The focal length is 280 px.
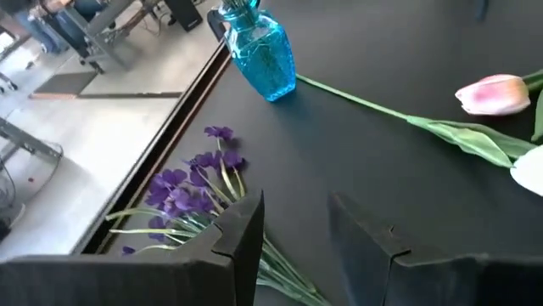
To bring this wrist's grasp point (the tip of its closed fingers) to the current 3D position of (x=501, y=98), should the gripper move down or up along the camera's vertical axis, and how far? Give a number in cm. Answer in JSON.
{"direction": "up", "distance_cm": 6.5}

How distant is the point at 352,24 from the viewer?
0.403 meters

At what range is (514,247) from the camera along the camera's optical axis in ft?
0.600

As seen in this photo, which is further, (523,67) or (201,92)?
(201,92)

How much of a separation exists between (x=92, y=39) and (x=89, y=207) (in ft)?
6.635

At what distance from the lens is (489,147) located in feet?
0.678

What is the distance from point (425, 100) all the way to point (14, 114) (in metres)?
5.216

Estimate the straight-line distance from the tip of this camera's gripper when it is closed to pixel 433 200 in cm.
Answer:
16.3

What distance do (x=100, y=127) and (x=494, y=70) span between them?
3056mm

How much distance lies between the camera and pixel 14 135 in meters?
2.644

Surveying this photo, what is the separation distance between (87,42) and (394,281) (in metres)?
4.093

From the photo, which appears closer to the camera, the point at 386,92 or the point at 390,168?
the point at 390,168

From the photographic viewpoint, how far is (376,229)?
72 mm

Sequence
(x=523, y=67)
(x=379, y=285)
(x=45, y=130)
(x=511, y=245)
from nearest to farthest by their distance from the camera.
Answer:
(x=379, y=285) < (x=511, y=245) < (x=523, y=67) < (x=45, y=130)

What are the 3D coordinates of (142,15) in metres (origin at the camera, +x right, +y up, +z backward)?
(-1.678, 1.797, -3.506)

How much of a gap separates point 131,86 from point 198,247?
10.896 ft

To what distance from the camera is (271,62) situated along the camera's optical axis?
32.5cm

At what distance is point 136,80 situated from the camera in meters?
2.949

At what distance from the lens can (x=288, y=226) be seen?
0.845ft

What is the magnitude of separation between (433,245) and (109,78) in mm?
3857

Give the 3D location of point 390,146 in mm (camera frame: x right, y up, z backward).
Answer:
(113, 9, -263)

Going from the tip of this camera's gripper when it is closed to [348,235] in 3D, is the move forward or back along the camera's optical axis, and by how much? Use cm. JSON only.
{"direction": "back", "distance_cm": 2.7}

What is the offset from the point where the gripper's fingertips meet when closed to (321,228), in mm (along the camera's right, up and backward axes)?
(33, -45, -134)

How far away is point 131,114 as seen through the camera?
2.551m

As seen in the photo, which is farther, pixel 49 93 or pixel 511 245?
pixel 49 93

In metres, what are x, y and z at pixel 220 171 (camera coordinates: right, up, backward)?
(-0.064, -0.019, -0.330)

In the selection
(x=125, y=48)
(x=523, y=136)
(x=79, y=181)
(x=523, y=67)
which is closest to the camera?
(x=523, y=136)
